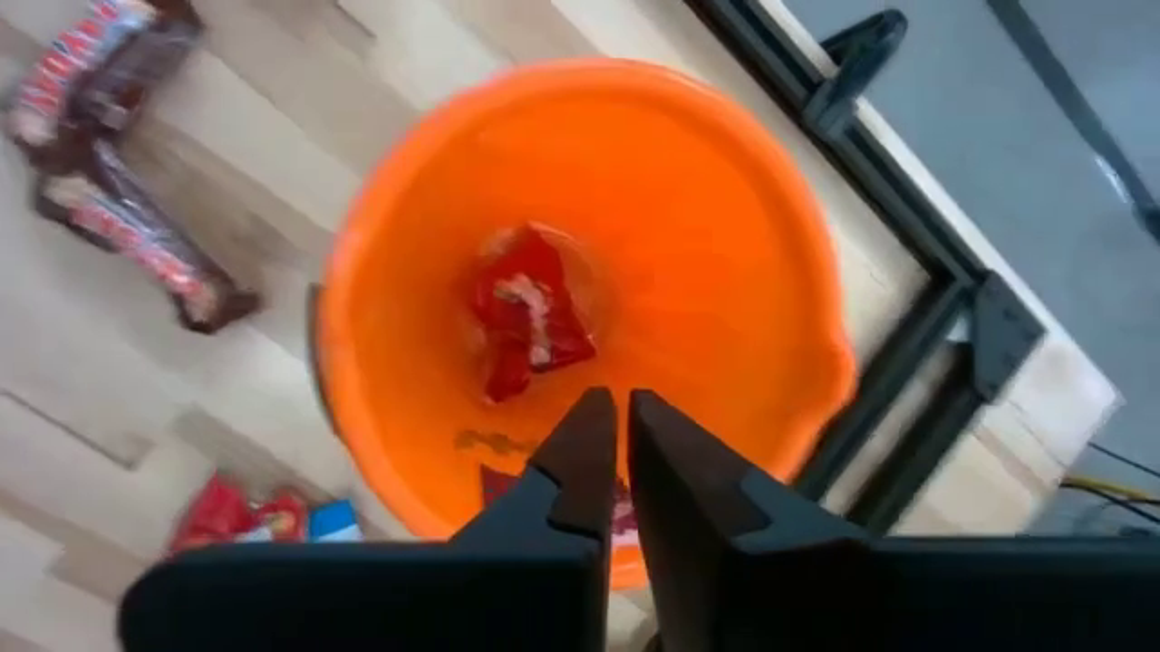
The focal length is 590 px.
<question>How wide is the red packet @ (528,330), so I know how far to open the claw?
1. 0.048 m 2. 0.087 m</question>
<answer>1.</answer>
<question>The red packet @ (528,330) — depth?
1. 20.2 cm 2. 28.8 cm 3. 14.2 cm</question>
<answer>2.</answer>
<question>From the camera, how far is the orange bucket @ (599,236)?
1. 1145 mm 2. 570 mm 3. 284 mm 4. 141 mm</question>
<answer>3.</answer>
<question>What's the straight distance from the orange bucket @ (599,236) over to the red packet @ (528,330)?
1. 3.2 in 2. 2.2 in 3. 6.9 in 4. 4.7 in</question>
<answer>2.</answer>
